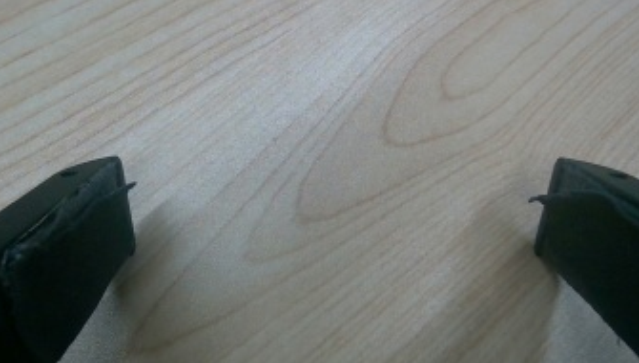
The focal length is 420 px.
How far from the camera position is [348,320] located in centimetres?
9.1

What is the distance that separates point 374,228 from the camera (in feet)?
0.325

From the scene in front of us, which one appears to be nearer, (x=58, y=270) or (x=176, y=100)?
(x=58, y=270)

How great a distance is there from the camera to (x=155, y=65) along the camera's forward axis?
11.4 cm

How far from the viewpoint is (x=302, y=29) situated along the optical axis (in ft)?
0.394

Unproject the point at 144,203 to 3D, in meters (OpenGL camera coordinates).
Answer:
(-0.043, -0.005, -0.099)

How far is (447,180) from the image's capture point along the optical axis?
0.105m

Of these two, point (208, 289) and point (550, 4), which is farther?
point (550, 4)

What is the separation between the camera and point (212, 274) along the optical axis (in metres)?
0.093

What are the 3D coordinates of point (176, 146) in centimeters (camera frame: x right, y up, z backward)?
(-3.7, 0.9, -10.5)

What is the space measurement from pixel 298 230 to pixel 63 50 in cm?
8.5

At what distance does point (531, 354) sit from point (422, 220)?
3.6 centimetres

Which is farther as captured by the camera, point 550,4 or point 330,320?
point 550,4

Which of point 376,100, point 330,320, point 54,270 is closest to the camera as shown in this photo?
point 54,270

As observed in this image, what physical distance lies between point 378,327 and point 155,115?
77 millimetres

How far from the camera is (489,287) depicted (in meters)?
0.096

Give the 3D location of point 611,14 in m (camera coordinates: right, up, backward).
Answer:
(0.089, 0.051, -0.128)

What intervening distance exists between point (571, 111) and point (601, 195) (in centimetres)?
5.2

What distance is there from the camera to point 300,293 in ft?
0.304

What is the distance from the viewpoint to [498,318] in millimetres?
93

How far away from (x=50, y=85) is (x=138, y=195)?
0.043 m

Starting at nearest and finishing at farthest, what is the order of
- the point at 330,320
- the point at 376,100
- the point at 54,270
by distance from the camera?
the point at 54,270 < the point at 330,320 < the point at 376,100
